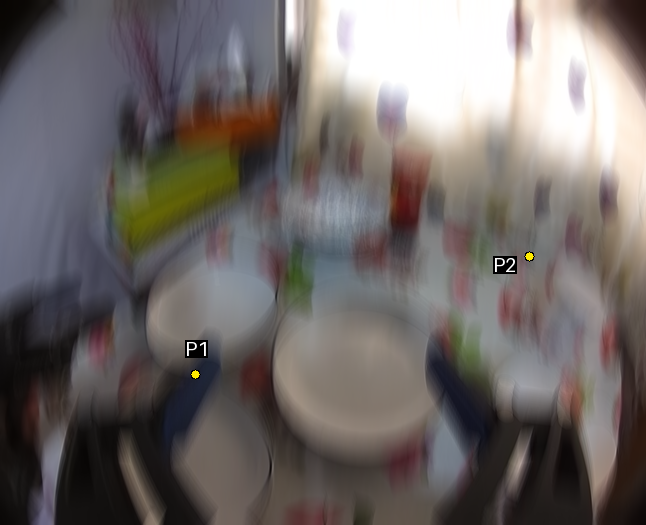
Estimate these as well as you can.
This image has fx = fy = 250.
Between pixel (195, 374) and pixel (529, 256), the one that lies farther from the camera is pixel (529, 256).
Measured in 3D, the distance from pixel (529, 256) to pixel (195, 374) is 23.6 in.
